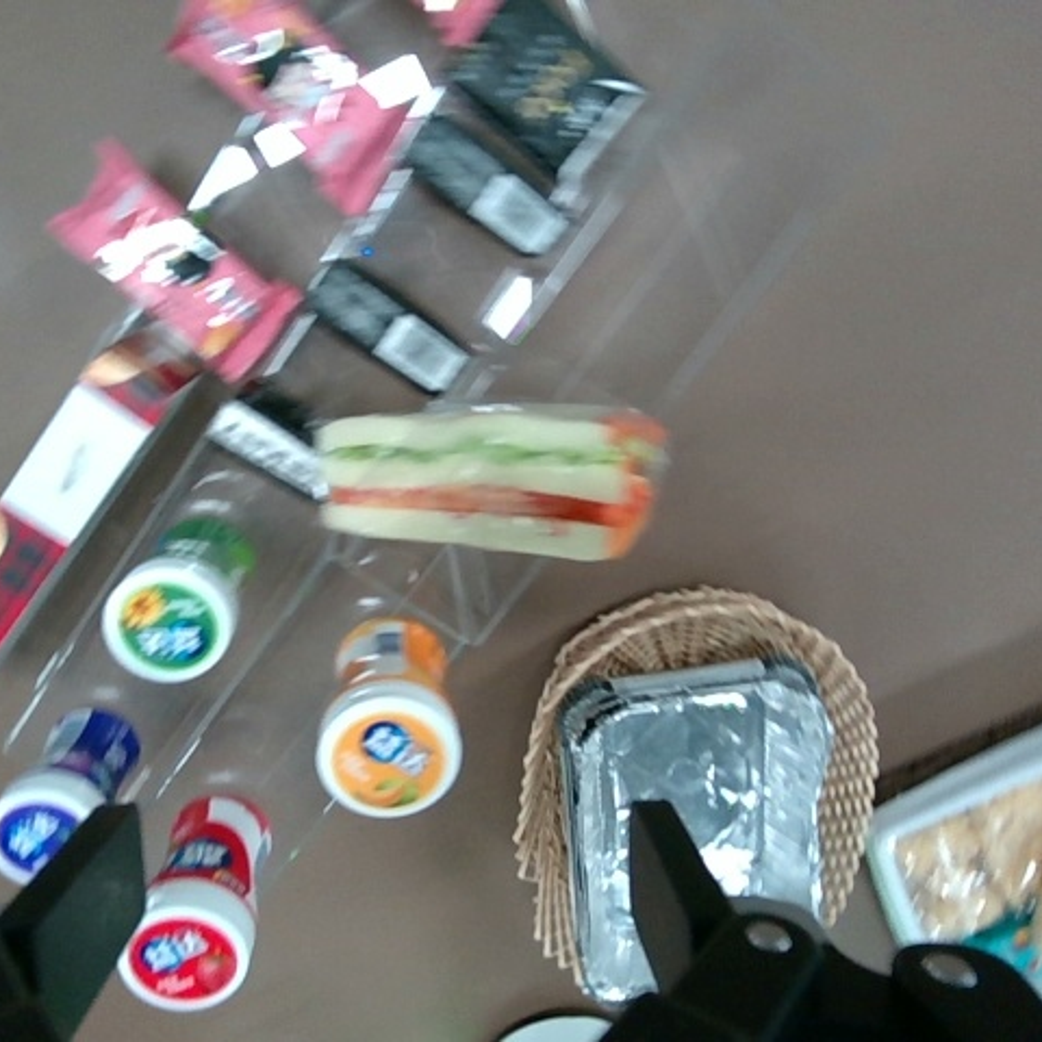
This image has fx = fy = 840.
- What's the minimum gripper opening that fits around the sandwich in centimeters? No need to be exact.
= 5
